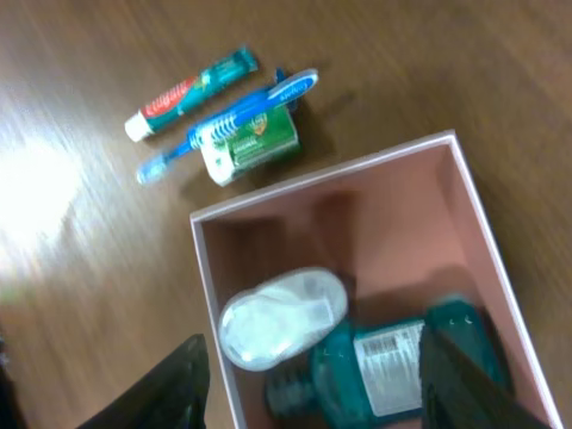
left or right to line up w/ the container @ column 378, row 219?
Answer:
It's right for the container @ column 378, row 219.
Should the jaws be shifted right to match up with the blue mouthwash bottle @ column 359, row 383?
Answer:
Yes
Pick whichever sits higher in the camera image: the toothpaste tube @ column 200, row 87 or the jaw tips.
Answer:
The toothpaste tube @ column 200, row 87 is higher in the camera image.
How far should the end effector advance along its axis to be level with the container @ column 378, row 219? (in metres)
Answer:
Something like 0.238 metres.
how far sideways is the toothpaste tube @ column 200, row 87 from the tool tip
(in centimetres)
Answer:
Estimate: 9.9 centimetres to the left.
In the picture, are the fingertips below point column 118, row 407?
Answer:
No.
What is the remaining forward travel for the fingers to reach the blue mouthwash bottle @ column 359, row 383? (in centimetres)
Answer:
14.1 centimetres in the pointing direction.
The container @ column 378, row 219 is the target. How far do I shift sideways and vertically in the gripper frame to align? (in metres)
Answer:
Go 0.068 metres to the right and 0.076 metres down.
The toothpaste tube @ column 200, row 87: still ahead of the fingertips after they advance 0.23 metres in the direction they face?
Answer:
Yes
